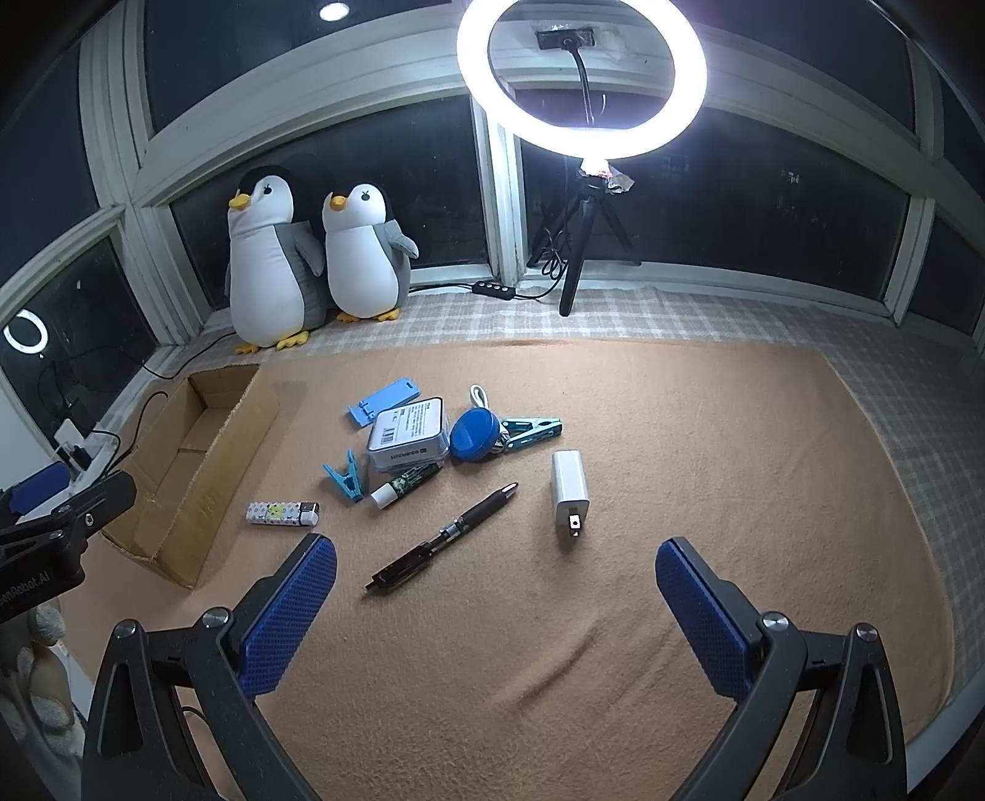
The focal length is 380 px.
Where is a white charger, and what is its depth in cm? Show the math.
Position in the image: (569, 471)
Endpoints: (568, 450), (573, 536)
Size in the image = √((573 - 568)² + (536 - 450)²) = 86 px
Physical size ≈ 6.6 cm
Distance = focal length × physical size / size in the image = 380 × 6.6 / 86 = 29.2 cm
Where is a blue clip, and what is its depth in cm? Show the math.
Position in the image: (401, 390)
Endpoints: (353, 418), (415, 385)
Size in the image = √((415 - 353)² + (418 - 385)²) = 70 px
Physical size ≈ 7.8 cm
Distance = focal length × physical size / size in the image = 380 × 7.8 / 70 = 42.3 cm
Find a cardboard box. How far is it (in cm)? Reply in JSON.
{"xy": [189, 460], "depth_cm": 37.3}
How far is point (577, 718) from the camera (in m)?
0.19
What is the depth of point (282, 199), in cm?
42.5
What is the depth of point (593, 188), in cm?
40.8
